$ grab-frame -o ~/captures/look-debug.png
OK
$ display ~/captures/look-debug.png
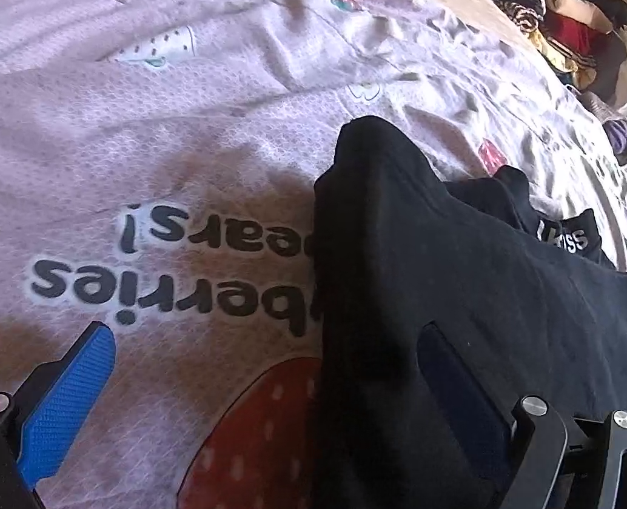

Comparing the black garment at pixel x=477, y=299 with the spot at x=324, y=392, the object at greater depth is the black garment at pixel x=477, y=299.
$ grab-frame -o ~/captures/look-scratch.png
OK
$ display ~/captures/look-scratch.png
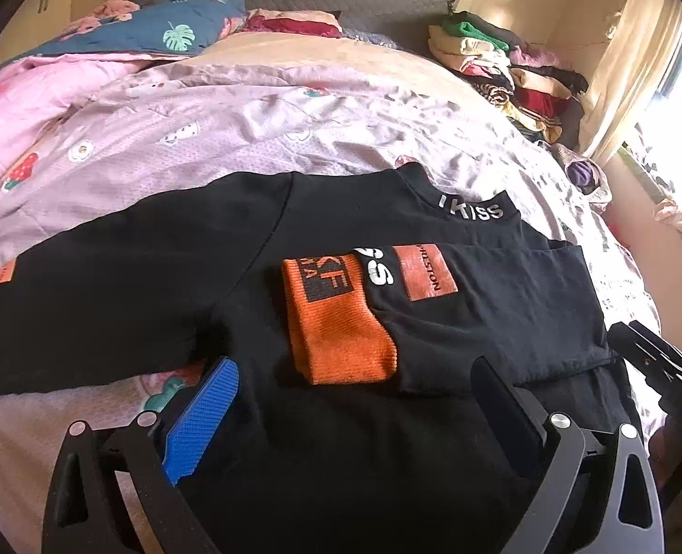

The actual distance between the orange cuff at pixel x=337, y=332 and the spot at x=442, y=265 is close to 4 inches.
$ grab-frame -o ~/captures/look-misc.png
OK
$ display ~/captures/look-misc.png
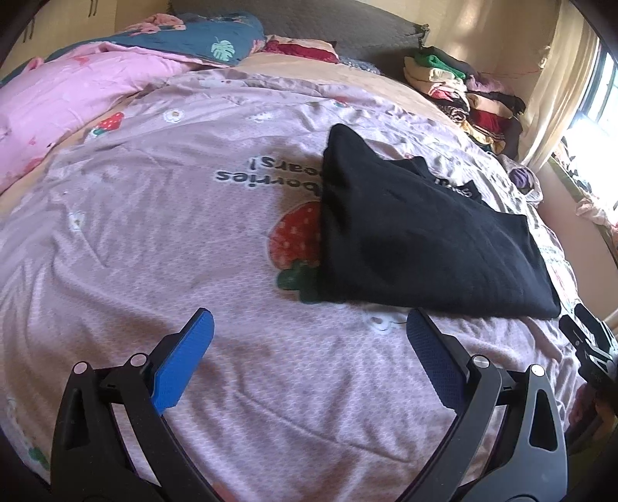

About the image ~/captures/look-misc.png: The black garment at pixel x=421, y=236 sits 8 inches from the camera.
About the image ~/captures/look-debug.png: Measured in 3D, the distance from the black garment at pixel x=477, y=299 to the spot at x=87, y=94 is 9 inches.
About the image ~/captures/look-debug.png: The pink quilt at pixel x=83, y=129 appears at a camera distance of 6 inches.
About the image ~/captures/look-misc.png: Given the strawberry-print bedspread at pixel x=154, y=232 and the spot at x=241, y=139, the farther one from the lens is the spot at x=241, y=139.
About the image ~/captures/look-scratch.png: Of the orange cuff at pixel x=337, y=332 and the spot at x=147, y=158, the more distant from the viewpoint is the spot at x=147, y=158.
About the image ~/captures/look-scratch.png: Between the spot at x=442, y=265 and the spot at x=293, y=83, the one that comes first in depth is the spot at x=442, y=265.
